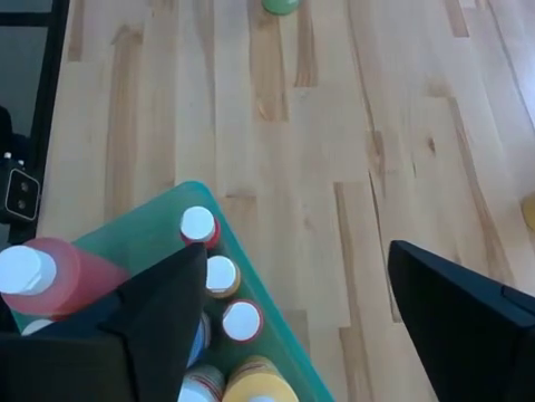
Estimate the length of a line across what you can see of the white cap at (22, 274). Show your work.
Real span ≈ 2.7 cm
Edge pixels: (22, 246), (22, 294)
Apparent span = 294 − 246 = 48 px
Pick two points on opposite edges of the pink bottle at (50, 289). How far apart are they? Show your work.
Real span ≈ 4.6 cm
Edge pixels: (39, 315), (71, 245)
Apparent span = √((71 − 39)² + (315 − 245)²) = 77 px
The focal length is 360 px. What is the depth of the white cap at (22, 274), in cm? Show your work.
Depth = focal length × real span / apparent span = 360 × 2.7 / 48 = 20.3 cm
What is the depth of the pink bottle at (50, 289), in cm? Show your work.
Depth = focal length × real span / apparent span = 360 × 4.6 / 77 = 21.5 cm
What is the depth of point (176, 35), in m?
0.47
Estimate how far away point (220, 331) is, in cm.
31.3
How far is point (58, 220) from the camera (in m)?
0.38
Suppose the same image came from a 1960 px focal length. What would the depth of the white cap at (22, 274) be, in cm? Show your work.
Depth = focal length × real span / apparent span = 1960 × 2.7 / 48 = 110.2 cm
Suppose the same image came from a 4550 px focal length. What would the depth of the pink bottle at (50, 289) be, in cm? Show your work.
Depth = focal length × real span / apparent span = 4550 × 4.6 / 77 = 271.8 cm
